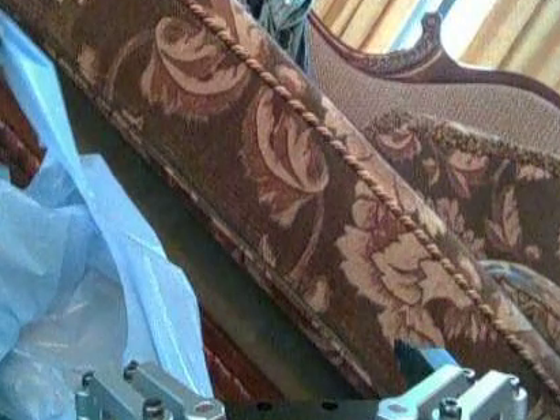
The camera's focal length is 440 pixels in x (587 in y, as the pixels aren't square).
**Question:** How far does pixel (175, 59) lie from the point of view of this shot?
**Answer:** Approximately 23.8 inches

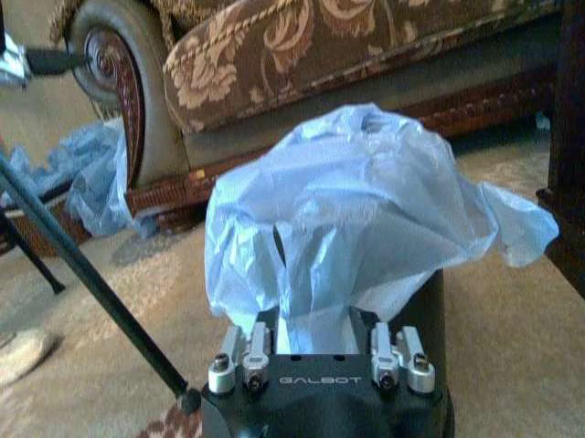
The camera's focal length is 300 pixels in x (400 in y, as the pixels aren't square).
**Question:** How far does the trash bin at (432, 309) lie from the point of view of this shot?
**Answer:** Approximately 11.4 inches

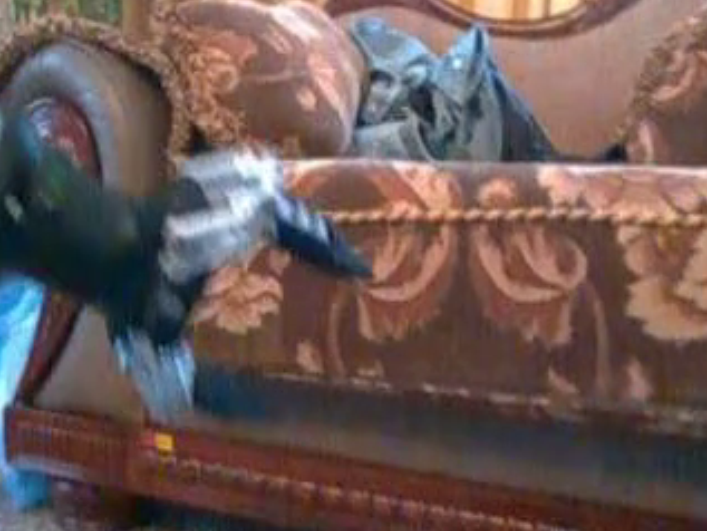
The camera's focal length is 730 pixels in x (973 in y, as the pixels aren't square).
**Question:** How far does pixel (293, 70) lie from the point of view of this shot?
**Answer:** Approximately 46.2 inches

